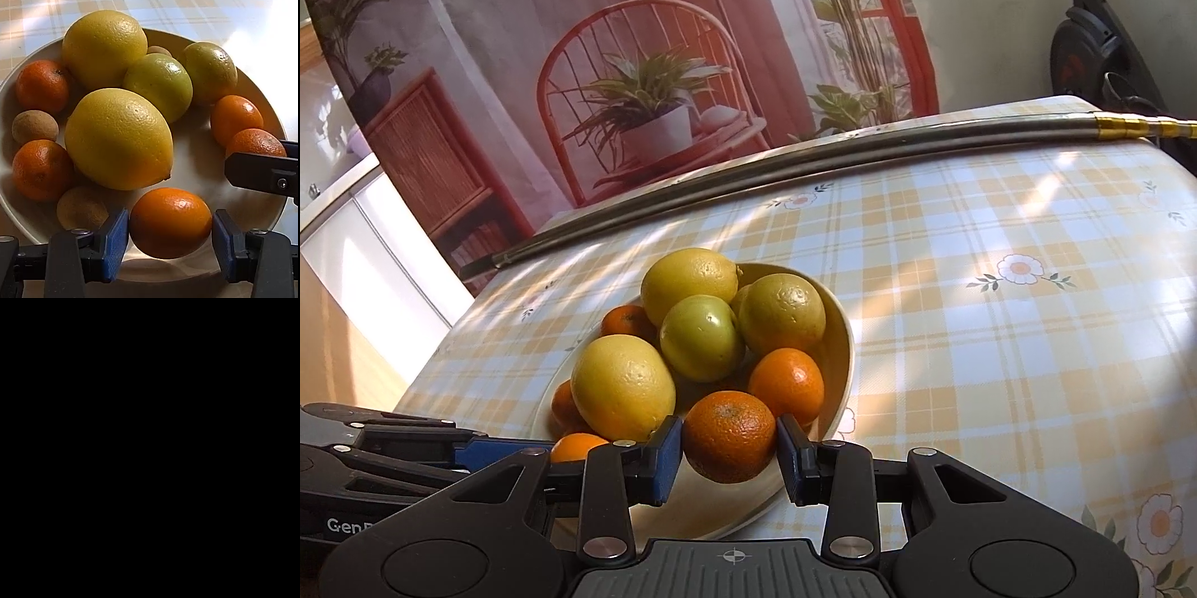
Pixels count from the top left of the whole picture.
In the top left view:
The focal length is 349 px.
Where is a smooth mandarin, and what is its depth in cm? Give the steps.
Position in the image: (170, 222)
Opposite edges: (170, 188), (170, 259)
Size in the image = 259 - 188 = 71 px
True size ≈ 3.0 cm
Distance from the camera = focal length · true size / size in the image = 349 · 3.0 / 71 = 14.7 cm
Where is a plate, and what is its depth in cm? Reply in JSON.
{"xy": [266, 107], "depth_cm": 24.5}
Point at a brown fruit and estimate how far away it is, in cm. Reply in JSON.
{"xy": [81, 207], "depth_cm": 16.9}
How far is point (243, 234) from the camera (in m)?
0.109
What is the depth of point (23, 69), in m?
0.208
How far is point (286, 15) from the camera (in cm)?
39.3
